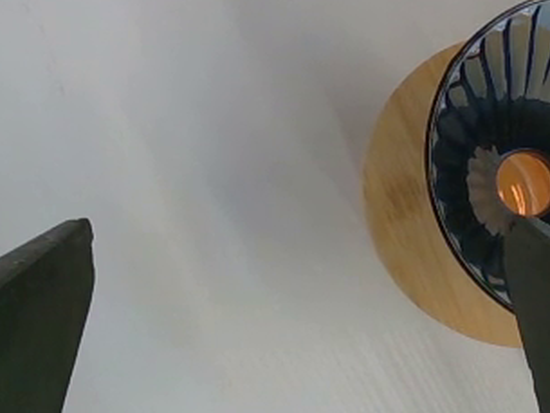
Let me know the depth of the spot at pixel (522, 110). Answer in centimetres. 25.4
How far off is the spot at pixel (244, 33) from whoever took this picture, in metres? 0.421
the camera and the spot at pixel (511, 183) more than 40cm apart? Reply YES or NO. NO.
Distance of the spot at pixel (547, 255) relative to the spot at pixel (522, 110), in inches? 5.6
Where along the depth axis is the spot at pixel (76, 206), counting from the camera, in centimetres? 42.1
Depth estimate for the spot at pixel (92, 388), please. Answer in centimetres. 41.3
